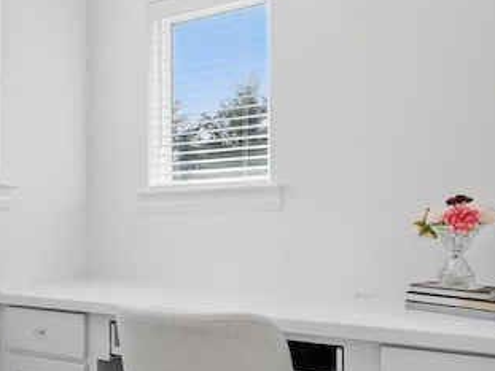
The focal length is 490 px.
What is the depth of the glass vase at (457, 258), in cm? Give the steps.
Edges: (459, 230), (457, 287)
Physical size ≈ 17.5 cm
Apparent size = √((459 − 457)² + (287 − 230)²) = 57 px
Depth = focal length × physical size / apparent size = 490 × 17.5 / 57 = 150.4 cm
